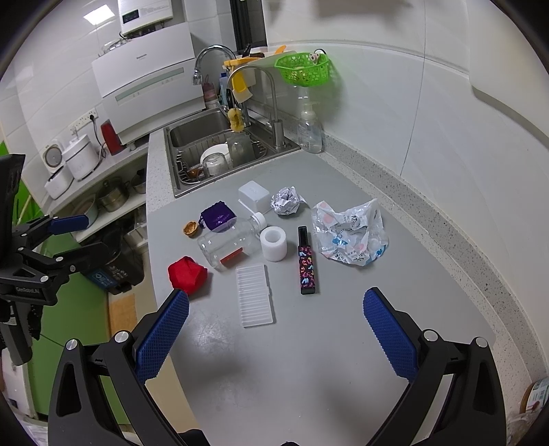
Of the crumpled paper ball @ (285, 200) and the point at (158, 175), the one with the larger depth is the point at (158, 175).
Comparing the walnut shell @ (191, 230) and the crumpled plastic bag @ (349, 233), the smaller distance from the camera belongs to the crumpled plastic bag.
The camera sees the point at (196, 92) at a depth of 909 millimeters.
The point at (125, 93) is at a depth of 682 millimeters.
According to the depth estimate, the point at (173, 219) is 462 millimeters from the camera.
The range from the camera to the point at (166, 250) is 402 millimeters.
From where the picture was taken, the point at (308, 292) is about 316 millimeters away.
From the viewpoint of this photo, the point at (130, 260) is 1169 millimeters away.
